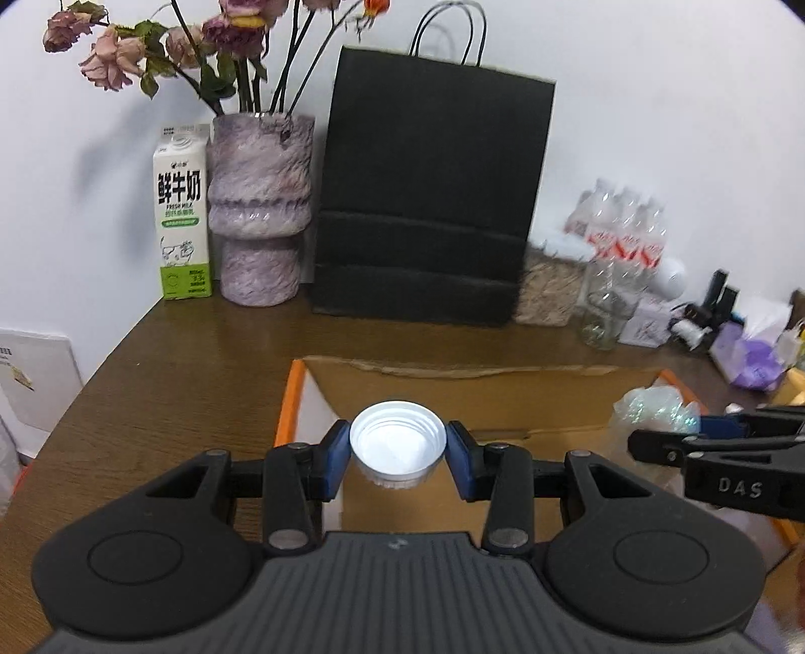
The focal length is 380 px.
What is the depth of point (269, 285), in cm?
44.9
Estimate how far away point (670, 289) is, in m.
0.55
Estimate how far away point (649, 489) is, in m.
0.07
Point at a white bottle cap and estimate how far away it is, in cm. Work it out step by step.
Position in the image: (398, 441)
Opposite edges: (350, 444), (445, 444)
Apparent span = 445 − 350 = 95 px
Actual span ≈ 3.4 cm
Depth = focal length × actual span ÷ apparent span = 380 × 3.4 ÷ 95 = 13.6 cm
